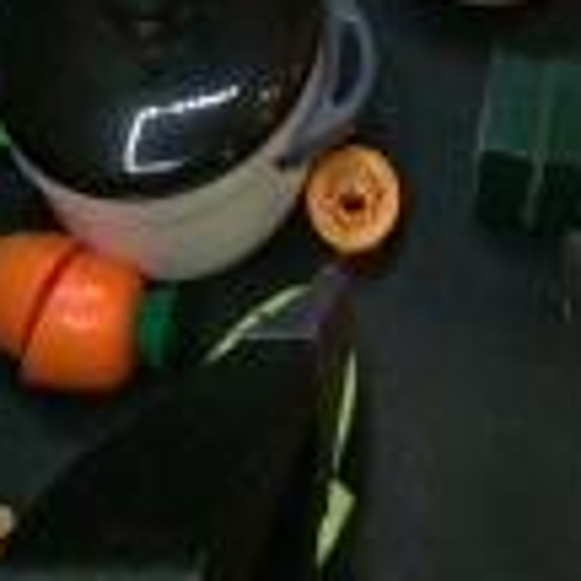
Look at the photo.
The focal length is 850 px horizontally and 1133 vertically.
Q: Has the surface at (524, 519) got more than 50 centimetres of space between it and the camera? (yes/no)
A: no
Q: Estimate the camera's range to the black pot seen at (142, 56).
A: 10.8 inches
